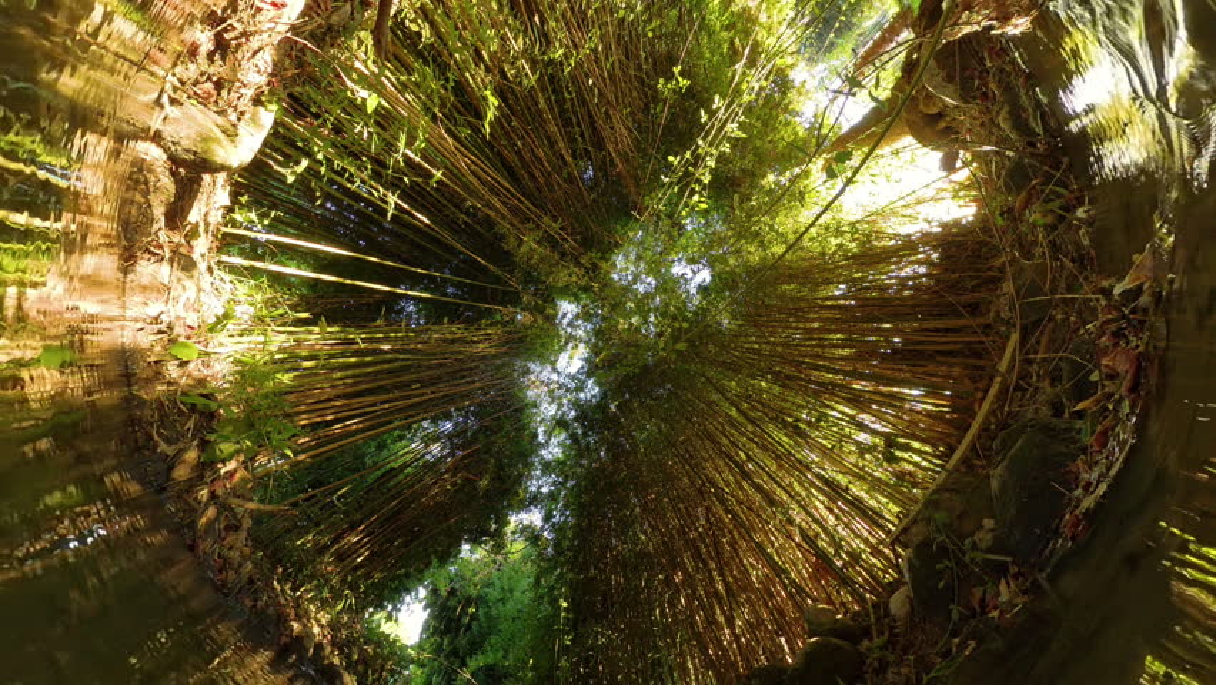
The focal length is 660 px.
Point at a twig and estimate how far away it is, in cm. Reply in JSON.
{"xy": [971, 431], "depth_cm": 240.1}
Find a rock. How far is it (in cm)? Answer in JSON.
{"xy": [1032, 483], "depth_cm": 195.0}
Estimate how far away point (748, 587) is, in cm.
329.9
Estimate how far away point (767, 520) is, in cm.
329.6
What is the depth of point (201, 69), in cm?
185.5
